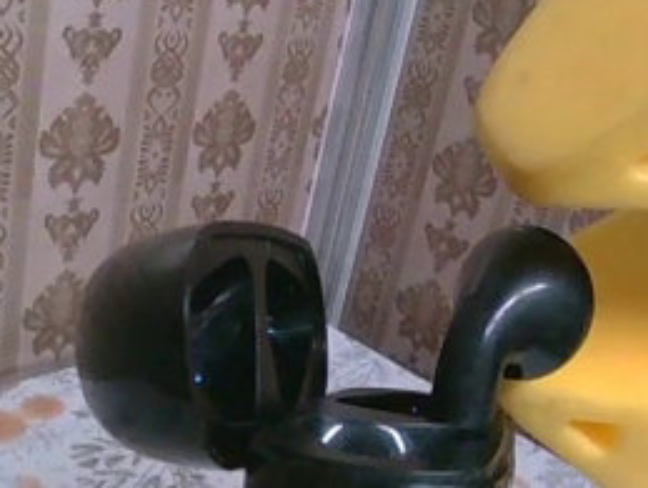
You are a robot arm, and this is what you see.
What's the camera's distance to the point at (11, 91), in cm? About 65.0 centimeters
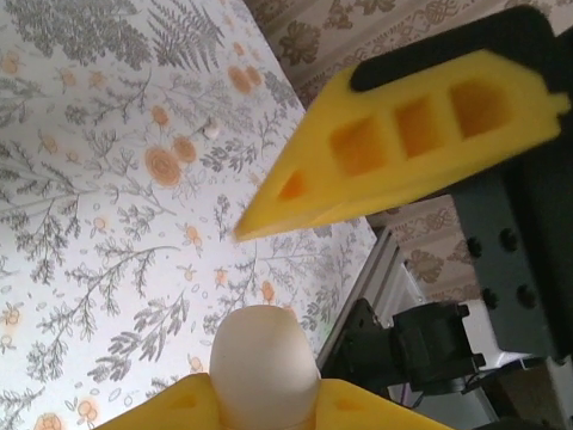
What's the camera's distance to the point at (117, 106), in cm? About 40.1 centimeters
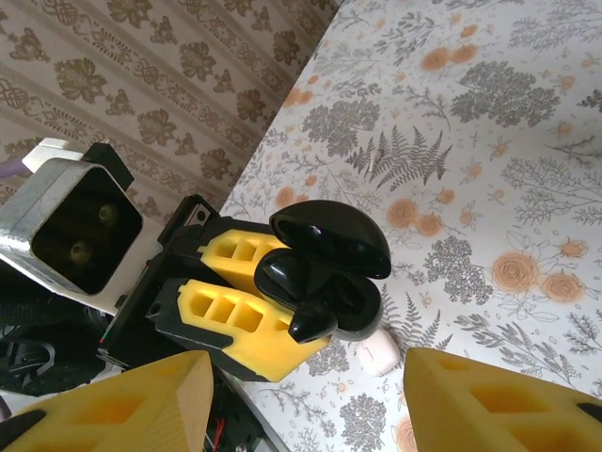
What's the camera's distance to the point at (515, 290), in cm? About 35.8 centimeters
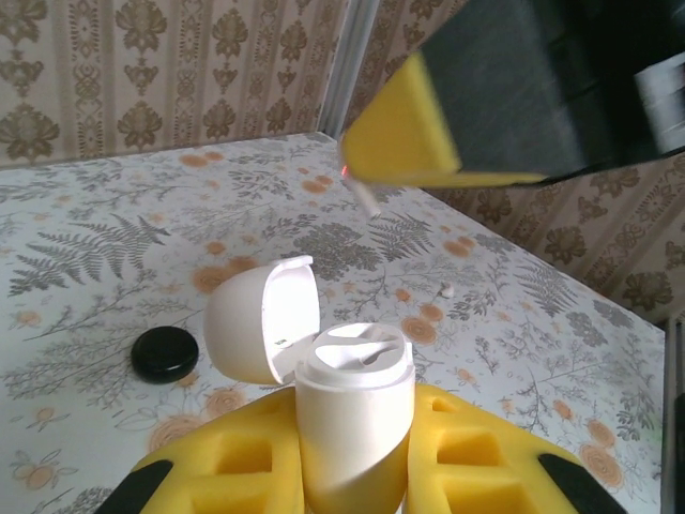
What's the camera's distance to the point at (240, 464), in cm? About 6.9 centimeters
